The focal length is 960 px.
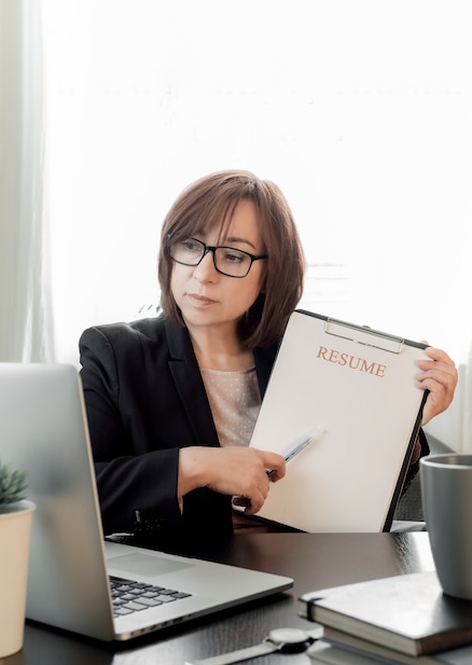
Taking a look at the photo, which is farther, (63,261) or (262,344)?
(63,261)

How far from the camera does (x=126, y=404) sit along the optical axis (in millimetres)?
1664

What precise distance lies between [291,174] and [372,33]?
0.47 meters

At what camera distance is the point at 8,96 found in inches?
98.4

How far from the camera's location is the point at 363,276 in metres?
2.75

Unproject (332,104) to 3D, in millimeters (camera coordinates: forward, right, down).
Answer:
(2744, 275, -650)

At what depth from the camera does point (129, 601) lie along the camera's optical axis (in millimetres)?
894

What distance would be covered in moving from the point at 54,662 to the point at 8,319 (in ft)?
5.94

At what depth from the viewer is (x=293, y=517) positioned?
1.53 meters

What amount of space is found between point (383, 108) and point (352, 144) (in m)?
0.14

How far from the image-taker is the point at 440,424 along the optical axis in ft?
9.05

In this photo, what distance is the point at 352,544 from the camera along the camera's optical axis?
1272mm

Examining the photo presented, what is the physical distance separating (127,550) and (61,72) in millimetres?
1786

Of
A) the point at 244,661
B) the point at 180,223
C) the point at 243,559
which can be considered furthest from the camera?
the point at 180,223

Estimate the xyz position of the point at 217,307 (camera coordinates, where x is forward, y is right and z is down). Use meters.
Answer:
(1.77, -0.03, -0.05)

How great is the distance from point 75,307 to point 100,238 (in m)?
0.20

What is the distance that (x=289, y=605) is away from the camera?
93 cm

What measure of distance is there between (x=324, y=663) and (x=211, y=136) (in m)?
2.16

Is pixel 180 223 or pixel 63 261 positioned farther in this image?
pixel 63 261

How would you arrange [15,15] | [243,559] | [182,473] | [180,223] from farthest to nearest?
[15,15]
[180,223]
[182,473]
[243,559]

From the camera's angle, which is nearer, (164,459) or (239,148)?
(164,459)

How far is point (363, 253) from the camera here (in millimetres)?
2751

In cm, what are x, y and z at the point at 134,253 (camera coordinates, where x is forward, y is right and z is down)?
(266, -28, -22)
